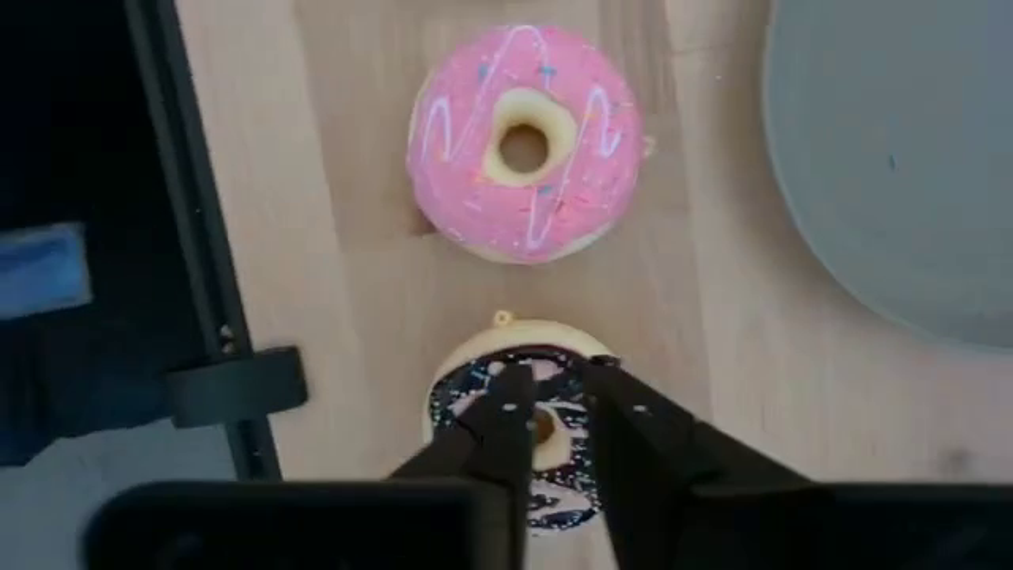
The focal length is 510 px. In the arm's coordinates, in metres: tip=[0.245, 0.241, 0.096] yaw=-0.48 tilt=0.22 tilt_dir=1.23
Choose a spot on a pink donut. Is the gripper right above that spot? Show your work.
Pink donut: at (526, 144)
Spot straight below the gripper: (543, 299)
Offset right in the picture ≈ -0.007 m
Offset up in the picture ≈ 0.059 m
Picture right, in the arm's axes = (cos(yaw), sin(yaw)) = (cos(-0.48), sin(-0.48)) = (0.887, -0.462)
Picture up, in the arm's axes = (-sin(yaw), cos(yaw)) = (0.462, 0.887)
Move = offset right × picture right + offset up × picture up = -0.007 × (0.887, -0.462) + 0.059 × (0.462, 0.887) = (0.021, 0.056) m
New position = tip + move = (0.245, 0.241) + (0.021, 0.056) = (0.266, 0.297) m
Distance to move = √(0.021² + 0.056²) = 0.060 m
Lined up (within 0.02 m)? 0.060 ≥ 0.02, so no
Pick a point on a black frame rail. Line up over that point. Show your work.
Black frame rail: at (192, 238)
Spot straight below the gripper: (543, 299)
Offset right in the picture ≈ -0.140 m
Offset up in the picture ≈ 0.025 m
Picture right, in the arm's axes = (cos(yaw), sin(yaw)) = (cos(-0.48), sin(-0.48)) = (0.887, -0.462)
Picture up, in the arm's axes = (-sin(yaw), cos(yaw)) = (0.462, 0.887)
Move = offset right × picture right + offset up × picture up = -0.140 × (0.887, -0.462) + 0.025 × (0.462, 0.887) = (-0.113, 0.087) m
New position = tip + move = (0.245, 0.241) + (-0.113, 0.087) = (0.132, 0.328) m
Distance to move = √((-0.113)² + 0.087²) = 0.143 m
Lined up already (within 0.02 m)? 0.143 ≥ 0.02, so no
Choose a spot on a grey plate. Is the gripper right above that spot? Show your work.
Grey plate: at (902, 176)
Spot straight below the gripper: (543, 299)
Offset right in the picture ≈ 0.137 m
Offset up in the picture ≈ 0.049 m
Picture right, in the arm's axes = (cos(yaw), sin(yaw)) = (cos(-0.48), sin(-0.48)) = (0.887, -0.462)
Picture up, in the arm's axes = (-sin(yaw), cos(yaw)) = (0.462, 0.887)
Move = offset right × picture right + offset up × picture up = 0.137 × (0.887, -0.462) + 0.049 × (0.462, 0.887) = (0.144, -0.020) m
New position = tip + move = (0.245, 0.241) + (0.144, -0.020) = (0.389, 0.221) m
Distance to move = √(0.144² + (-0.020)²) = 0.145 m
Lined up (within 0.02 m)? 0.145 ≥ 0.02, so no
